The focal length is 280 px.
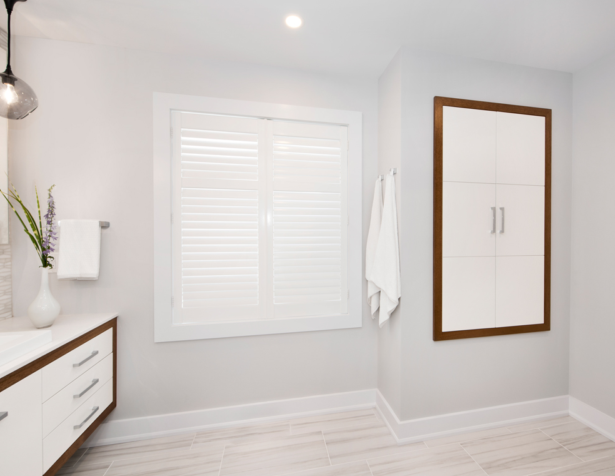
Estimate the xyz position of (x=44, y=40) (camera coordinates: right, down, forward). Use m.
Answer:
(-1.60, -1.20, 1.72)

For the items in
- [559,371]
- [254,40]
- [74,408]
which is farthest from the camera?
[559,371]

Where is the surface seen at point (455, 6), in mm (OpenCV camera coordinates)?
(775, -1208, 1485)

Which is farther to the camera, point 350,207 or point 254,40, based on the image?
point 350,207

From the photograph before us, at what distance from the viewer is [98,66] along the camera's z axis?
178 cm

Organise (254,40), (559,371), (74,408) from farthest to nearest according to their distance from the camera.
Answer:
(559,371) → (254,40) → (74,408)

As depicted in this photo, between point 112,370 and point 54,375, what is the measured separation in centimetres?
52

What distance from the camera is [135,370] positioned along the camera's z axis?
1850 mm

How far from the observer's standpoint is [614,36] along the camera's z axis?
171cm

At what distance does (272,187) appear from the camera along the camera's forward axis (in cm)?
201

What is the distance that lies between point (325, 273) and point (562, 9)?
2.00m

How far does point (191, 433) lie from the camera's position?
6.20 ft

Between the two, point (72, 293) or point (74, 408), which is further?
point (72, 293)

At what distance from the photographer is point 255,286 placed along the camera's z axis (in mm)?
1998

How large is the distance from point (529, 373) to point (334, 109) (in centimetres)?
238

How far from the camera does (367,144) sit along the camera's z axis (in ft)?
7.10

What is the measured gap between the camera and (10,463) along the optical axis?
1053 mm

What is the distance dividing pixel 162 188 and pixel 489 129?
2.22m

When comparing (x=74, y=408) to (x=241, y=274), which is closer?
(x=74, y=408)

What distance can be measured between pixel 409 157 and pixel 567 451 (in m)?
2.06

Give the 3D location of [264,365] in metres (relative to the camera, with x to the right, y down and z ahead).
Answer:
(-0.31, 0.91, 2.01)

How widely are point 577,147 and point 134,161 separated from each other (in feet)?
10.2

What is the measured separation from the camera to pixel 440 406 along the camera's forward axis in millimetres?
1887
